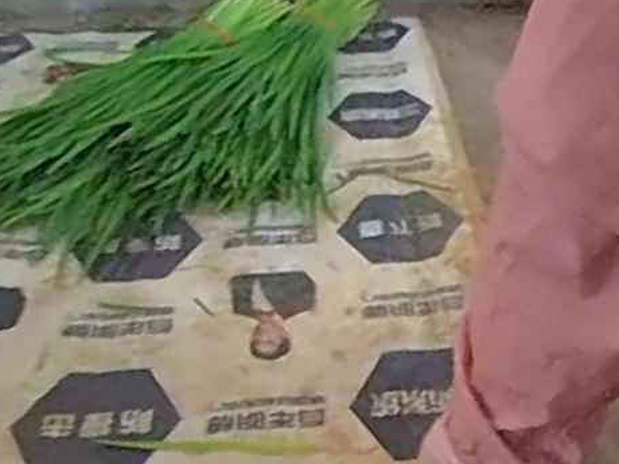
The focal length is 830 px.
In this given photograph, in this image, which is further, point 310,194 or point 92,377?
point 310,194

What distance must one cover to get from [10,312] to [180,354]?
0.177 metres

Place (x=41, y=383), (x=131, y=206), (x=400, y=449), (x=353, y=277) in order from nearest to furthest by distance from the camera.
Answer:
(x=400, y=449), (x=41, y=383), (x=353, y=277), (x=131, y=206)

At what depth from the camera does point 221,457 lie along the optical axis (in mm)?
696

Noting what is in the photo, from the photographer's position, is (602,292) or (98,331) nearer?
(602,292)

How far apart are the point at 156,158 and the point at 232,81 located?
14.9 centimetres

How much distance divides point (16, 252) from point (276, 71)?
38.3 centimetres

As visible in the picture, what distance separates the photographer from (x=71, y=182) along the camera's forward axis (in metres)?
0.948

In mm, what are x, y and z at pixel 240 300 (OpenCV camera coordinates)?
(-67, 68, 835)

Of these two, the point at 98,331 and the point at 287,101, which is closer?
the point at 98,331

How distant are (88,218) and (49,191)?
0.053 meters

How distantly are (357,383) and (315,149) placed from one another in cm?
35.7

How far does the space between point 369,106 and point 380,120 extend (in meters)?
0.033

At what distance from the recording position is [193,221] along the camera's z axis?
940 millimetres

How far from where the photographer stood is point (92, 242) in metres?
0.908

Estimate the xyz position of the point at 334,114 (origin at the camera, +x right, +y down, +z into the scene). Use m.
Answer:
(0.034, -0.155, 1.106)

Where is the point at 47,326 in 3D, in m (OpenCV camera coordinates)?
(-0.246, 0.090, 0.823)

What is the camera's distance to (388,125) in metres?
1.097

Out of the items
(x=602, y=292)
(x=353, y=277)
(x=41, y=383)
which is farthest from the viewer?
(x=353, y=277)

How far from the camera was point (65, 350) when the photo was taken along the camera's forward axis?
801mm

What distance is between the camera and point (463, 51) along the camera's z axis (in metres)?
1.267

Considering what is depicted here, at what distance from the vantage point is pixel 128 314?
832mm

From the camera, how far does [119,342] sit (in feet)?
2.653
